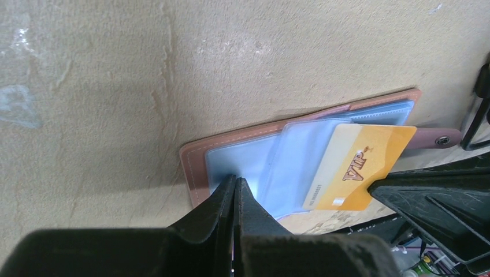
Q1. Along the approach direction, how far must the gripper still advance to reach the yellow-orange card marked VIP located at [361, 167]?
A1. 2.0 cm

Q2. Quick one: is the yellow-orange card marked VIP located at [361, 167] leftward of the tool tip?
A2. No

